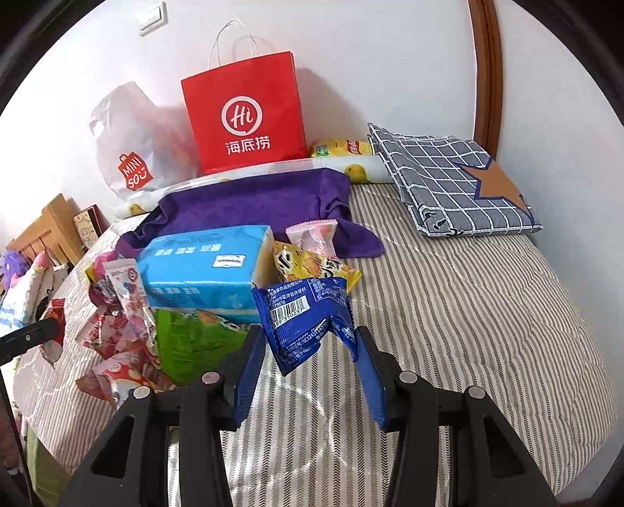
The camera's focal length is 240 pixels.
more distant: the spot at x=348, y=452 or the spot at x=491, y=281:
spot at x=491, y=281
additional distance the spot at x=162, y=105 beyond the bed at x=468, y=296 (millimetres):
210
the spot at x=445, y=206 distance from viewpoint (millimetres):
286
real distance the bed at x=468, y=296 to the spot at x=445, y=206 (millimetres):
141
